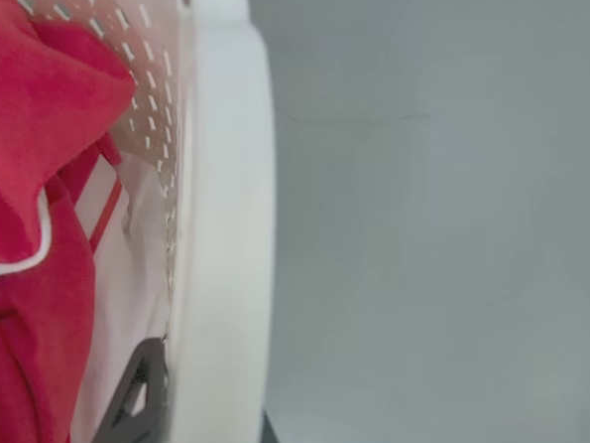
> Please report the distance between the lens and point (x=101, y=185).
16.2 centimetres
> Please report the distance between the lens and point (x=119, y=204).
16.6 centimetres
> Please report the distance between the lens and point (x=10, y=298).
13.7 centimetres
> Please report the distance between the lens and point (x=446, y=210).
24.0 centimetres
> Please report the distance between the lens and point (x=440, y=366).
23.0 centimetres
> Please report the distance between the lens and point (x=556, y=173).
24.7 centimetres
